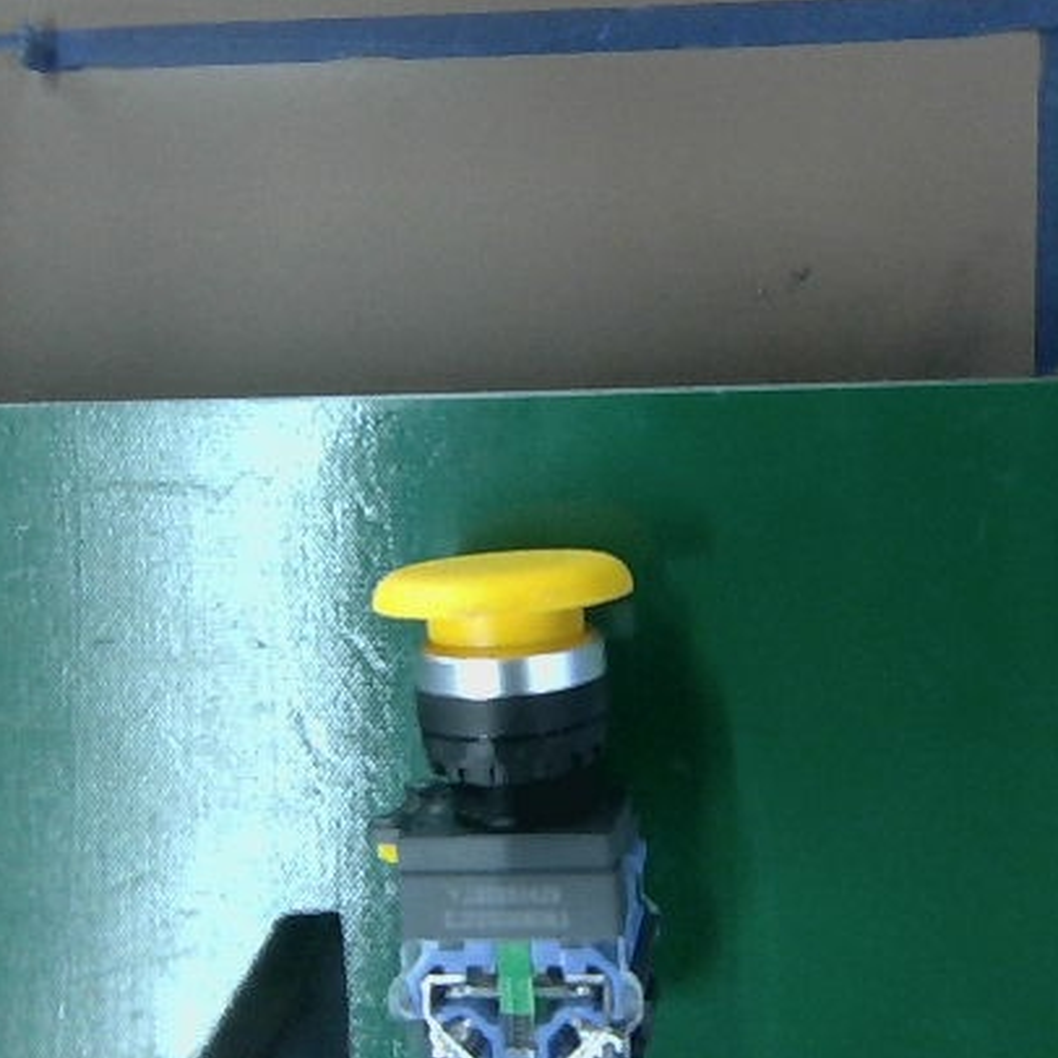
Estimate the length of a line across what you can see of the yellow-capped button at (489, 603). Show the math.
True span ≈ 3.8 cm
Edges: (379, 610), (623, 595)
Apparent span = √((623 − 379)² + (610 − 595)²) = 244 px
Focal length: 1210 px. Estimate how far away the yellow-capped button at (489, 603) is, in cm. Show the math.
Distance from the camera = focal length × true span ÷ apparent span = 1210 × 3.8 ÷ 244 = 18.8 cm
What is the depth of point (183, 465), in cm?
21.1
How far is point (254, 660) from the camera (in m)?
0.21
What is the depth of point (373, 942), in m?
0.21
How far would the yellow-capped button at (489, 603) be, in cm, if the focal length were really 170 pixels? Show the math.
Distance from the camera = focal length × true span ÷ apparent span = 170 × 3.8 ÷ 244 = 2.6 cm
